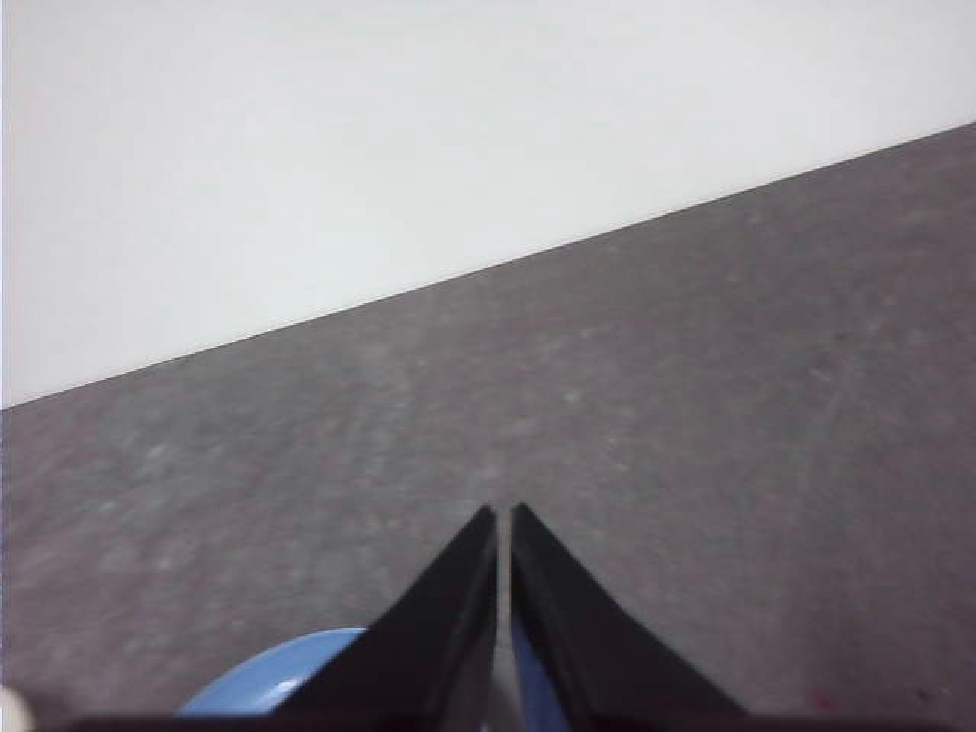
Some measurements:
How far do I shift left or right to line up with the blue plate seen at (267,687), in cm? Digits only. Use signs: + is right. -12.3
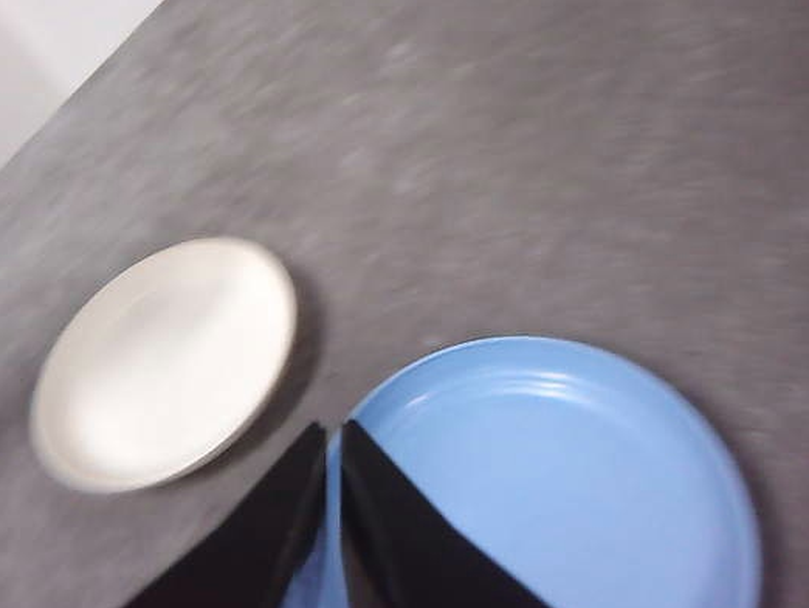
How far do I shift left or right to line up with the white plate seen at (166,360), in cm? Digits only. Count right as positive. -11.7
